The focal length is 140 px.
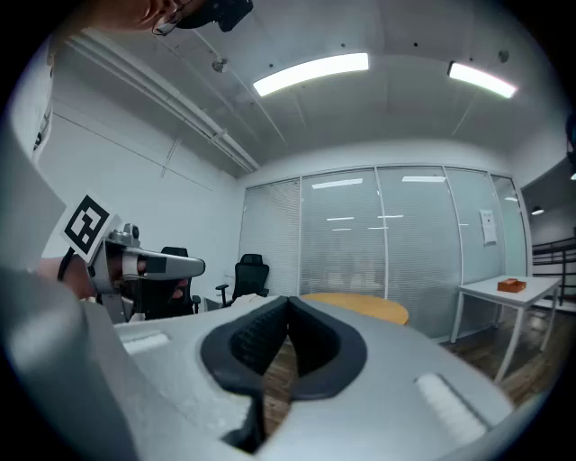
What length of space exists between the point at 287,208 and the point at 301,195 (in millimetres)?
291

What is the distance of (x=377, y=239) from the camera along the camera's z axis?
1501mm

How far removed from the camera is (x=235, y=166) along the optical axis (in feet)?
8.594

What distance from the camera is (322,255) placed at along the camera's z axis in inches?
68.58

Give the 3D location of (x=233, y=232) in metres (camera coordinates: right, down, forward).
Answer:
(-1.021, 0.062, 2.399)

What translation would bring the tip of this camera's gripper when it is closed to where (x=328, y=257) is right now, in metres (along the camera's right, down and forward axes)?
(0.524, 0.306, 1.597)

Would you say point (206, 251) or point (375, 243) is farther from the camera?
point (206, 251)

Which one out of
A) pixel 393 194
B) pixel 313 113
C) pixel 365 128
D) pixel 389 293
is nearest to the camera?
pixel 389 293

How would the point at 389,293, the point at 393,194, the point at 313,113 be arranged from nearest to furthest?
the point at 389,293
the point at 393,194
the point at 313,113

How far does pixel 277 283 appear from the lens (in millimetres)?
1911

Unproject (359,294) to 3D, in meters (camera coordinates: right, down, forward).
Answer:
(0.821, 0.763, 1.391)

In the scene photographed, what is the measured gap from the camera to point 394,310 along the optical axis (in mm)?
836

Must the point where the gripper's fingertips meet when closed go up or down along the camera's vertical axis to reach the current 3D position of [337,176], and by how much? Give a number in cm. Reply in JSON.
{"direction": "up", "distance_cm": 83.5}

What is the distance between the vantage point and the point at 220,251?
7.173 ft

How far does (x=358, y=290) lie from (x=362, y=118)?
277.5cm

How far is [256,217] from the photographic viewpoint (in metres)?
2.264

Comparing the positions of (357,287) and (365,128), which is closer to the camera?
(357,287)

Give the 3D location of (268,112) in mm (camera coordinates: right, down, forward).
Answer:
(-374, -2159, 2029)

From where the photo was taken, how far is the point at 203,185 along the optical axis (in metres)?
1.960

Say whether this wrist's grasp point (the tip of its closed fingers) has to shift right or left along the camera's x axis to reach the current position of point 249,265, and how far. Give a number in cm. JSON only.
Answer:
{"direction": "left", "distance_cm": 58.5}

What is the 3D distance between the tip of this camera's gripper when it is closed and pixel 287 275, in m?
1.870

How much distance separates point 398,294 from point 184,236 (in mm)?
2886

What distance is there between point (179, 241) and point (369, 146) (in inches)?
122.89

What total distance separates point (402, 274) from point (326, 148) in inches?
83.95

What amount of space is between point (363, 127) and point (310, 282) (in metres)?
2.618

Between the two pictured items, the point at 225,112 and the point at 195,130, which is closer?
the point at 195,130

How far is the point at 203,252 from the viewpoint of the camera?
75.35 inches
